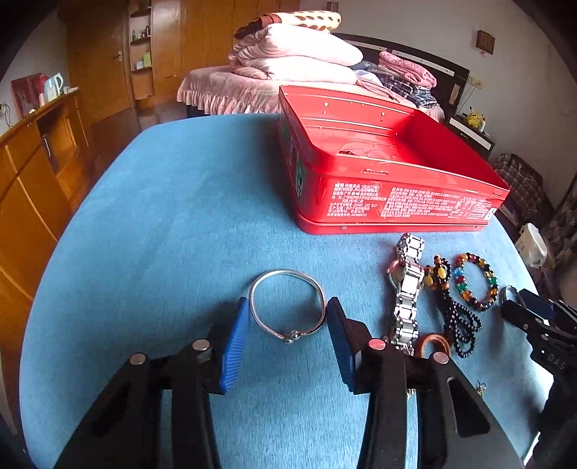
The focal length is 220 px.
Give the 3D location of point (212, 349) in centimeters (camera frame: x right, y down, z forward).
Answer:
(-2.7, 3.7, 7.0)

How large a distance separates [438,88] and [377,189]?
2539mm

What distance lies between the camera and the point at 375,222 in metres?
0.162

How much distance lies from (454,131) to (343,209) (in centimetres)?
215.3

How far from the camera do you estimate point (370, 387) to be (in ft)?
0.208

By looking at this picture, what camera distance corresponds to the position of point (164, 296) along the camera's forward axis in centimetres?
12.4

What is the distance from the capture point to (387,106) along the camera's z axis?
0.935 ft

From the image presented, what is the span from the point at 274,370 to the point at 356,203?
4.62 inches

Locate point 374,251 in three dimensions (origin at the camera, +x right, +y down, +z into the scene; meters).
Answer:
(0.066, 0.004, 0.162)

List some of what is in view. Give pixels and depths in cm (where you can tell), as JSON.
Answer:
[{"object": "thin silver bangle", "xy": [254, 310]}, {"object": "metal watch", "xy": [408, 289], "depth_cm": 13.1}, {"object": "open red tin box", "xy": [379, 162], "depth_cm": 12.0}]

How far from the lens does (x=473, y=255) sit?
16.1cm

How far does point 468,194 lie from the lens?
0.147 m

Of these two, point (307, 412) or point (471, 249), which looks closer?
point (307, 412)

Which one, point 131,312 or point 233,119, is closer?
point 131,312

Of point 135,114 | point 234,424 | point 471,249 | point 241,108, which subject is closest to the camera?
point 234,424

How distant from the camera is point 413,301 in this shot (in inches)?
5.02

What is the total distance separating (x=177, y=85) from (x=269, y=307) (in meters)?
3.371

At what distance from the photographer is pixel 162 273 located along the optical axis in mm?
134
